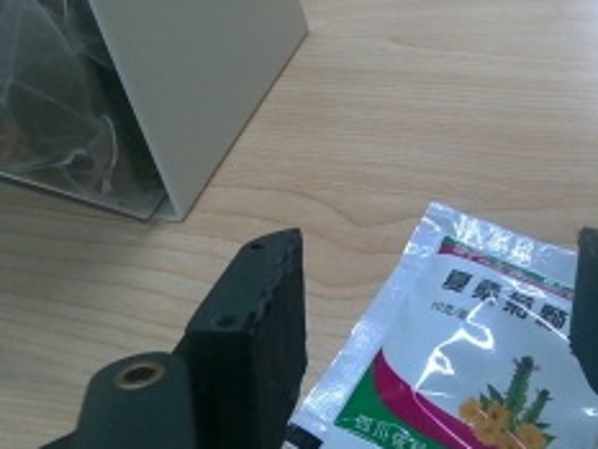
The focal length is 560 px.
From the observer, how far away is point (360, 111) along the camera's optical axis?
0.749 ft

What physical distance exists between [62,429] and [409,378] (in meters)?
0.105

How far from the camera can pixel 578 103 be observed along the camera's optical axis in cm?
19.4

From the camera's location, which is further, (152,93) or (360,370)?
(152,93)

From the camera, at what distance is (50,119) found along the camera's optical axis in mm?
177

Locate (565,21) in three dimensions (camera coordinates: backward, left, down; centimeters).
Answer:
(-22.8, -11.5, -8.8)

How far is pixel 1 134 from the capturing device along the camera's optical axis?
0.541 ft

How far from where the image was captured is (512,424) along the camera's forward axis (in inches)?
4.91

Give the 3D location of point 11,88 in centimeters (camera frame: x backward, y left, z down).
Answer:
(-16.6, 7.6, -3.7)

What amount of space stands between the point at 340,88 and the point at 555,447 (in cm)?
17.0

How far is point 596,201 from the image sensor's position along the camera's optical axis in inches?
6.48

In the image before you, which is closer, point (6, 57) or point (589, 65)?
point (6, 57)

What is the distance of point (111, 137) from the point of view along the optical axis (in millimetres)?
197

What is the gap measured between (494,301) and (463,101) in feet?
0.325

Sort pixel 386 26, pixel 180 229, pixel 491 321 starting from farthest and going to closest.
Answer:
pixel 386 26 > pixel 180 229 > pixel 491 321

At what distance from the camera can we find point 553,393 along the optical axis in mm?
126

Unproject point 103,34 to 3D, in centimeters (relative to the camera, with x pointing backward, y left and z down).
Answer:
(-17.9, 5.7, -5.6)

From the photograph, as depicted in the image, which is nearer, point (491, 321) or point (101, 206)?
point (491, 321)

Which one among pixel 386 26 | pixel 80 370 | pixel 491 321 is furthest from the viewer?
pixel 386 26

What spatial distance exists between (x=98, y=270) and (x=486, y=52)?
0.176 metres

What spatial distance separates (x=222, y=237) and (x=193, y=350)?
5.27 inches

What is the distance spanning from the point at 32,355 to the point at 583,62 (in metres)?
0.226

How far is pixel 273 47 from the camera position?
256mm
